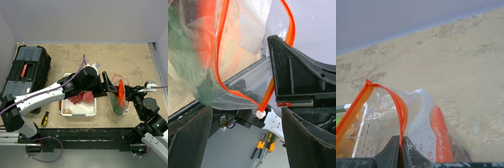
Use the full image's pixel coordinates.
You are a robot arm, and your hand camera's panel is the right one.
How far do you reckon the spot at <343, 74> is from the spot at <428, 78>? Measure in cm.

They're about 33.4 cm apart.

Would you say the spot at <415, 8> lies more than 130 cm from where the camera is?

No.

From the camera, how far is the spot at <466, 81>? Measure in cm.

It's 46.2 cm away.

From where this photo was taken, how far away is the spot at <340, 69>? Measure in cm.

Its depth is about 69.3 cm.

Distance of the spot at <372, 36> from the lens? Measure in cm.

Close to 72.9 cm.

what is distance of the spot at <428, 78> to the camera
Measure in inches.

20.1 in, roughly.

